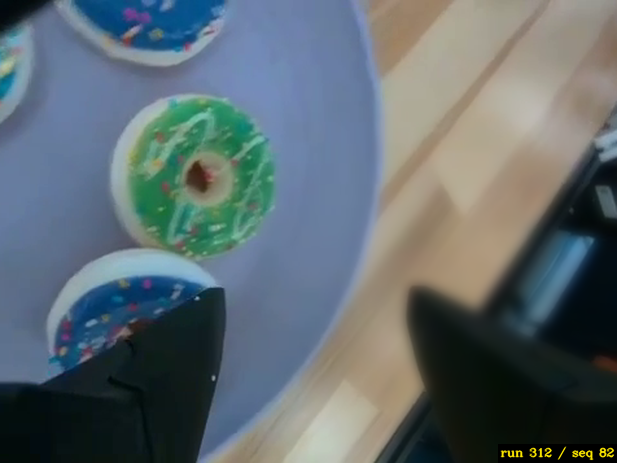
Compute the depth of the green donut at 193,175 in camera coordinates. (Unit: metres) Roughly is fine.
Roughly 0.12 m

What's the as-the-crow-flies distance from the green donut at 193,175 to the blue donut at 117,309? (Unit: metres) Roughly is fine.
Roughly 0.04 m

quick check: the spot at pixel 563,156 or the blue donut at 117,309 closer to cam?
The blue donut at 117,309

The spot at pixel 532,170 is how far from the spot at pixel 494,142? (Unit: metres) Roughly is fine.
Roughly 0.04 m

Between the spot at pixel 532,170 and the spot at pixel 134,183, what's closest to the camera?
The spot at pixel 134,183

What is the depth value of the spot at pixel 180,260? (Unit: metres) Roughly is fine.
Roughly 0.12 m

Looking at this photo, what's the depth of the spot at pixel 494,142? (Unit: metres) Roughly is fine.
Roughly 0.22 m

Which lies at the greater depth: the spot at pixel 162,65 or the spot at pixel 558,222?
The spot at pixel 558,222

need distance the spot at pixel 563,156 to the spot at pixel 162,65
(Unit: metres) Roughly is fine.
Roughly 0.25 m

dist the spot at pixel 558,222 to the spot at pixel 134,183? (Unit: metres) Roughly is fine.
Roughly 0.26 m

